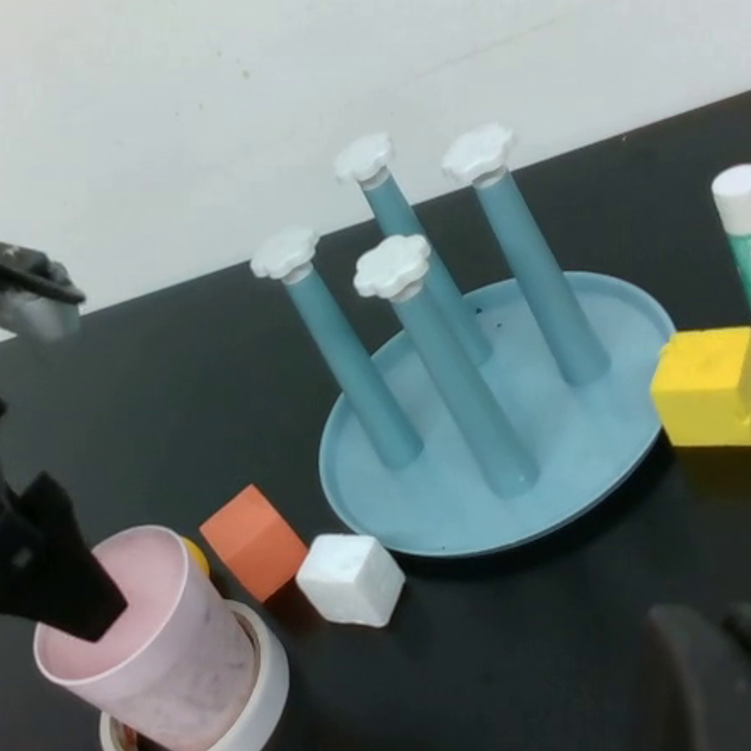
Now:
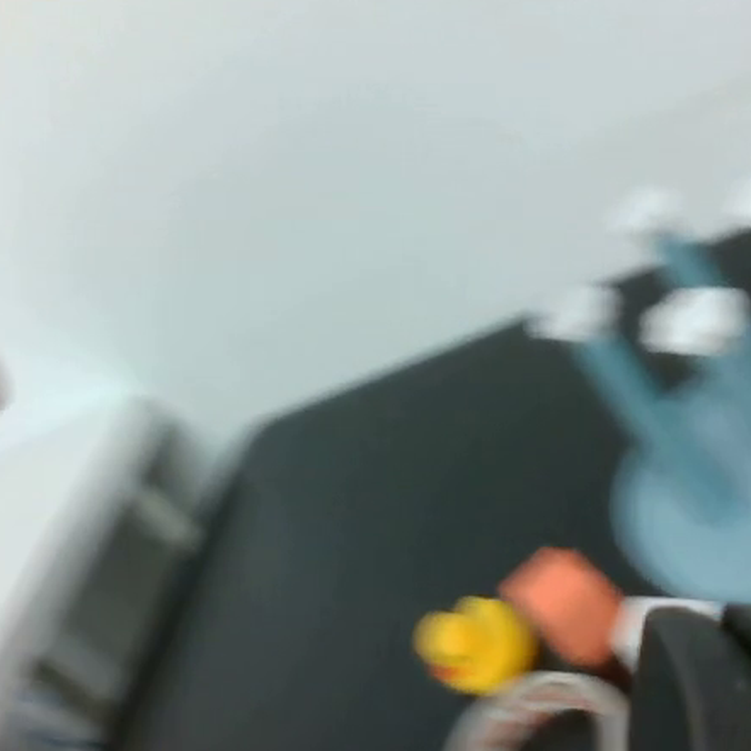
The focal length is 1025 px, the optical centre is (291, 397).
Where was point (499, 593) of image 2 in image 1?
[201, 529]
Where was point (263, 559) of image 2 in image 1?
out of view
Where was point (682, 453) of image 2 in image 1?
[376, 396]
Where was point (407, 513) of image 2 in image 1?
[117, 446]
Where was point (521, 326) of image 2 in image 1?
[250, 264]
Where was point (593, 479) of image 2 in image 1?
[299, 419]
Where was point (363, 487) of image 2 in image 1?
[75, 419]
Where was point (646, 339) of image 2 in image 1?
[360, 286]
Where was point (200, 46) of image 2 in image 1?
out of view
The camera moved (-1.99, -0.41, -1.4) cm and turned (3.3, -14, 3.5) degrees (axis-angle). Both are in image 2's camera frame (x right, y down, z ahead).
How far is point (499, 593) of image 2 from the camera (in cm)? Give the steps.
Same point in image 1: (201, 529)
Lens distortion: small
Without the rotation = (201, 529) rotated by (-3.3, 14, -3.5) degrees = (464, 589)
Shift in x = 464 - 499 = -35 px
Pixels from centre = 464 - 291 = 173 px
Depth = (focal length × move right - pixels from centre × move ahead) / shift = (1025 × (-1.99) - 173 × (-1.4)) / (-35) = (-2039.75 - (-242.2)) / (-35) = -1797.55 / (-35) = 51.4 cm
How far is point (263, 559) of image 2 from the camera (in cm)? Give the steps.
Same point in image 1: out of view, so can't triangulate
Estimated depth ≈ 69.2 cm
